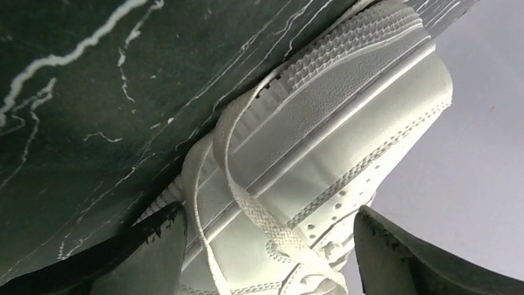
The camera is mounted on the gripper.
Sideways adjustment for the shoe? (in millimeters) Return JSON. Positive means right. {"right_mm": 15}
how much further does the gripper need to advance to be level with the shoe
(in millimeters) Return JSON. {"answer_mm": 6}
